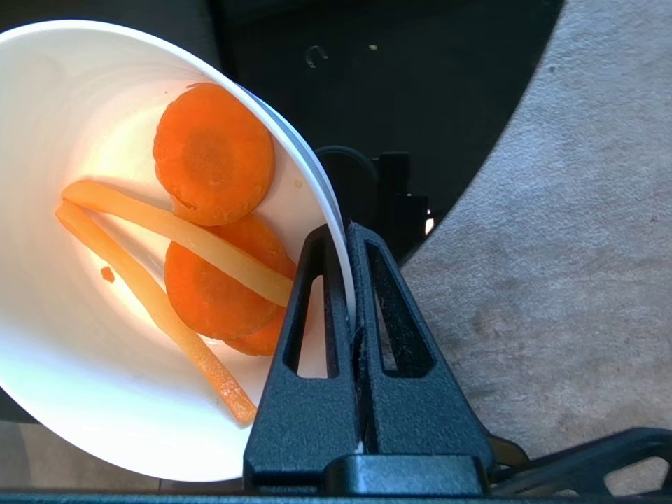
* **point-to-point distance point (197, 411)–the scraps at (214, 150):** 8.5 centimeters.
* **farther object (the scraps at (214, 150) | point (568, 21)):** Point (568, 21).
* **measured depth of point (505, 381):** 79.8 centimeters.
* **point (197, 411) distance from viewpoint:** 14.5 centimeters.
